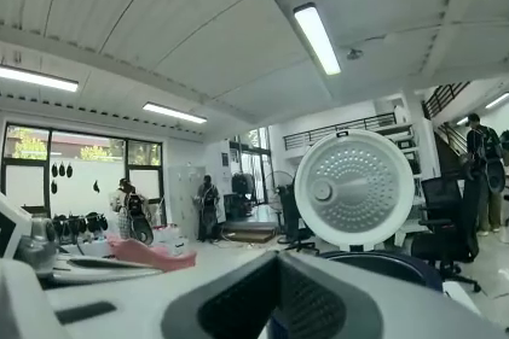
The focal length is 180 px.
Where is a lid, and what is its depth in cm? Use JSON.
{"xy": [353, 188], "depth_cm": 40.1}
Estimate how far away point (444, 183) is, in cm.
189.0
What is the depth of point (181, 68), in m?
2.218
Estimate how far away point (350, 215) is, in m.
0.399
